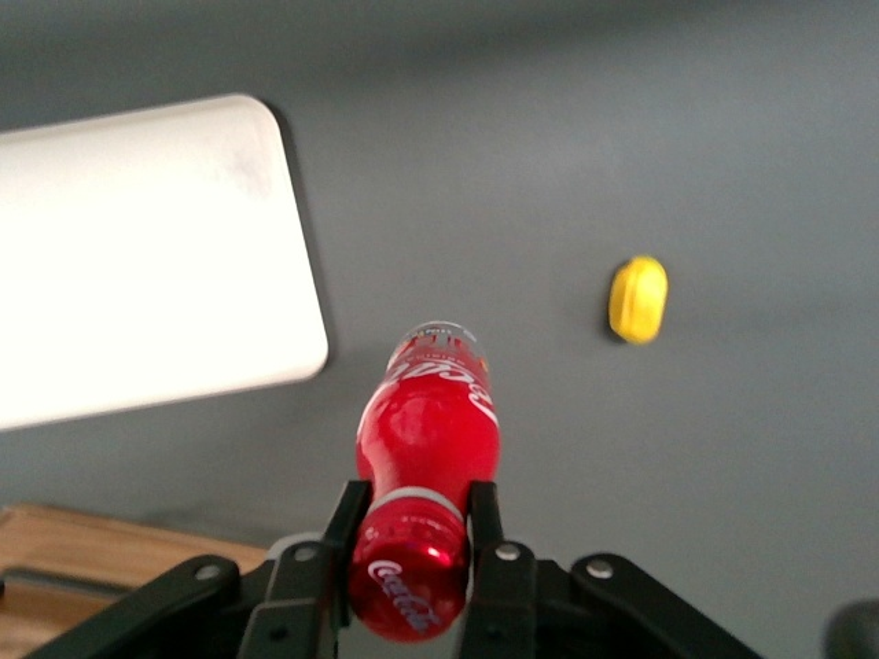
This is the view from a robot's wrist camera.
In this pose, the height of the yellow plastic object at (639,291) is 4.6 cm.
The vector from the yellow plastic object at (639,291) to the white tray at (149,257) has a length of 46.0 cm.
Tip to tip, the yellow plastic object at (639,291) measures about 8.3 cm.
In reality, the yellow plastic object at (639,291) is 5.0 cm wide.
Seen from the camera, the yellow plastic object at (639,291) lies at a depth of 48.8 cm.
